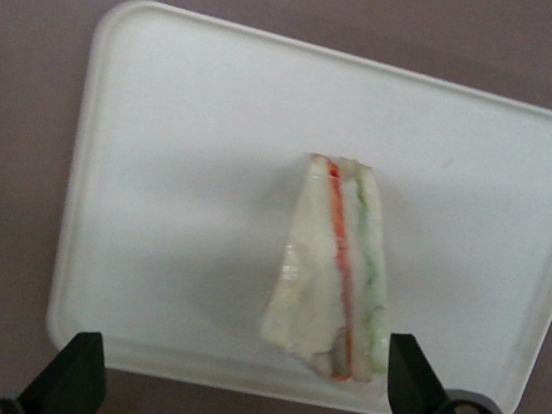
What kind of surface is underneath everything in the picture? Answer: A plain brownish surface
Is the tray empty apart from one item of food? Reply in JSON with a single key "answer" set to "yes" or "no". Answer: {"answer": "yes"}
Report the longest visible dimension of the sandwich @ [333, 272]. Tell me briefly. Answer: About 156 mm.
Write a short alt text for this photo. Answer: A wedge-shaped sandwich with red and green layers lies on a white tray, with dark gripper fingers at the bottom edge.
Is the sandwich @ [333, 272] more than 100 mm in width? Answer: Nope
